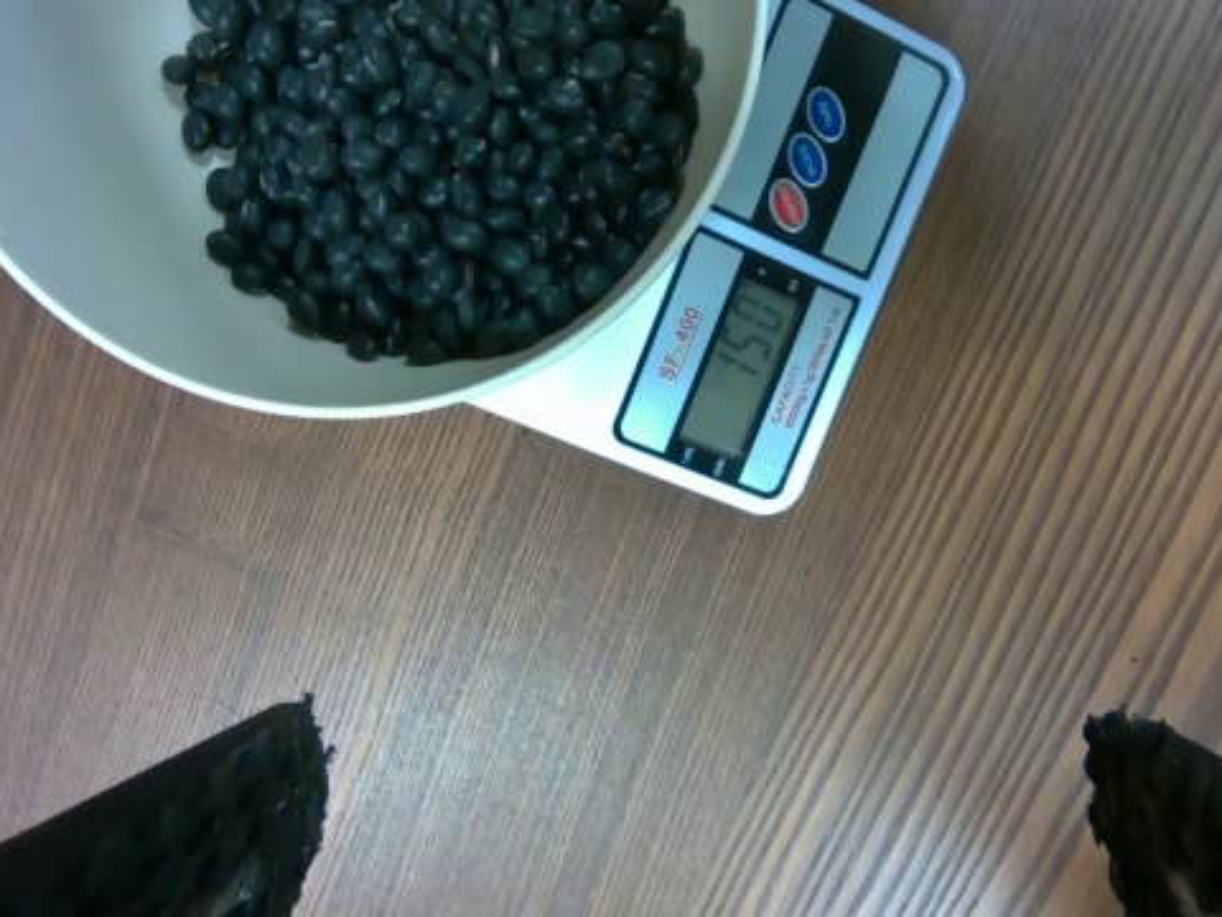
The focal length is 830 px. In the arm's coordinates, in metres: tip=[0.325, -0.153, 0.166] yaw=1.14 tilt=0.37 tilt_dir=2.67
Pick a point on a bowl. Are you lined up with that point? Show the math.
Bowl: pixel (44, 103)
Spot straight below the gripper: (715, 514)
Gap right in the picture ≈ -0.150 m
Gap up in the picture ≈ 0.104 m
Picture right, in the arm's axes = (cos(yaw), sin(yaw)) = (cos(1.14), sin(1.14)) = (0.418, 0.909)
Picture up, in the arm's axes = (-sin(yaw), cos(yaw)) = (-0.909, 0.418)
Move = gap right * picture right + gap up * picture up = -0.150 * (0.418, 0.909) + 0.104 * (-0.909, 0.418) = (-0.157, -0.093) m
Goal = tip + move = (0.325, -0.153) + (-0.157, -0.093) = (0.168, -0.246) m
Length of the move = sqrt((-0.157)^2 + (-0.093)^2) = 0.182 m
Lined up (within 0.02 m)? 0.182 >= 0.02, so no
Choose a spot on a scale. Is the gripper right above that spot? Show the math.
Scale: pixel (701, 393)
Spot straight below the gripper: (715, 514)
Gap right in the picture ≈ -0.004 m
Gap up in the picture ≈ 0.040 m
Picture right, in the arm's axes = (cos(yaw), sin(yaw)) = (cos(1.14), sin(1.14)) = (0.418, 0.909)
Picture up, in the arm's axes = (-sin(yaw), cos(yaw)) = (-0.909, 0.418)
Move = gap right * picture right + gap up * picture up = -0.004 * (0.418, 0.909) + 0.040 * (-0.909, 0.418) = (-0.038, 0.013) m
Goal = tip + move = (0.325, -0.153) + (-0.038, 0.013) = (0.287, -0.140) m
Length of the move = sqrt((-0.038)^2 + 0.013^2) = 0.040 m
Lined up (within 0.02 m)? 0.040 >= 0.02, so no
